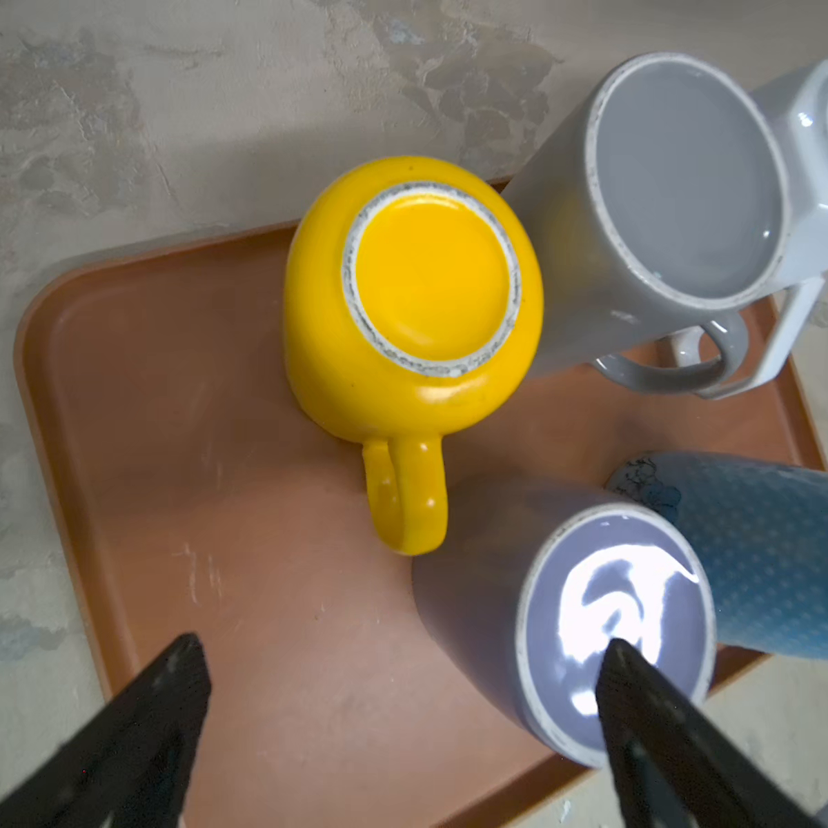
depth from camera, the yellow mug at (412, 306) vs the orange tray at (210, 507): closer
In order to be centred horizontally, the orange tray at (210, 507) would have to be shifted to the right.
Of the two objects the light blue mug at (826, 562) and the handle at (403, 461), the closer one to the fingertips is the handle.
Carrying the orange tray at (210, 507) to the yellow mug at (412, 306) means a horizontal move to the right in the frame.
